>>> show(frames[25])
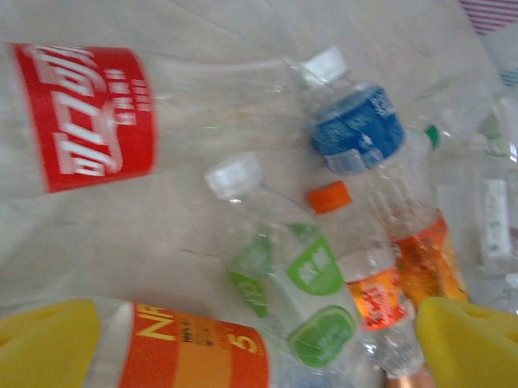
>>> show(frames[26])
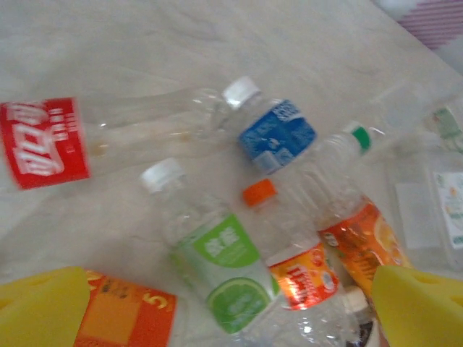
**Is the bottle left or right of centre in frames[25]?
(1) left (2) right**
1

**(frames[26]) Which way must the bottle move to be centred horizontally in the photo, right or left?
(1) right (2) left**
1

